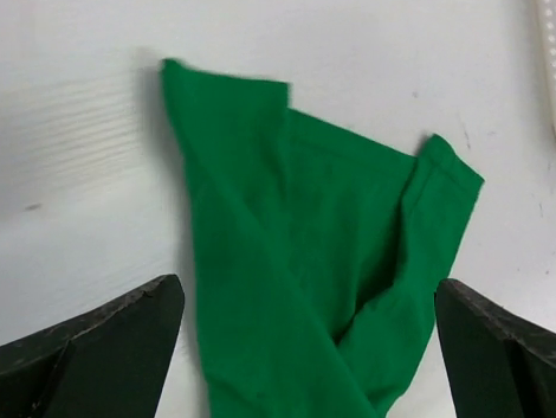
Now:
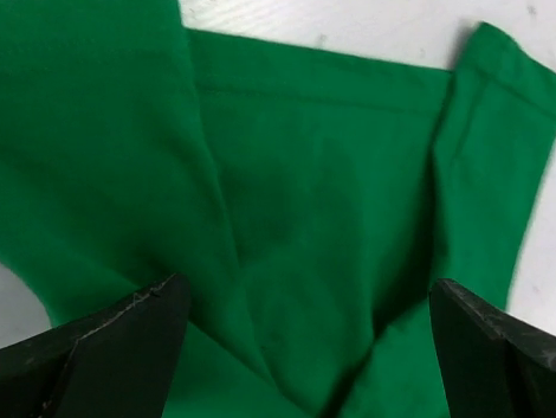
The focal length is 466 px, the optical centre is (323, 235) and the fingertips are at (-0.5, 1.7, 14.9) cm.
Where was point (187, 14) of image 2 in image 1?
[290, 101]
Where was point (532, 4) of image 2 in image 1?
[469, 142]
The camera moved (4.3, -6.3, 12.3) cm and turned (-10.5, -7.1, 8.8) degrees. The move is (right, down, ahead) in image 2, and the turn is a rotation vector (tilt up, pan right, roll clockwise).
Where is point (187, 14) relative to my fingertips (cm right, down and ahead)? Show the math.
In image 1: (290, 101)
Lens distortion: small
Corrected for the turn = (290, 101) rotated by (10.5, 7.1, -8.8) degrees = (319, 6)
Disparity in x = 319 - 187 = 132 px
Pixels from centre = 319 - 323 = -4 px
Depth = (focal length * move right - pixels from centre * move ahead) / disparity = (466 * 4.3 - (-4) * 12.3) / 132 = (2003.8 - (-49.2)) / 132 = 2053 / 132 = 15.6 cm
Right of the camera = (x - centre x) * depth / focal length = (187 - 323) * 15.6 / 466 = -4.6 cm
Down from the camera = (y - centre y) * depth / focal length = (14 - 235) * 15.6 / 466 = -7.4 cm
From the fingertips = (right, down, depth) - fingertips = (-4.6, -7.4, 15.6) - (-0.5, 1.7, 14.9) = (-4.1, -9.1, 0.7) cm
Would the fingertips close on that exact spot? no
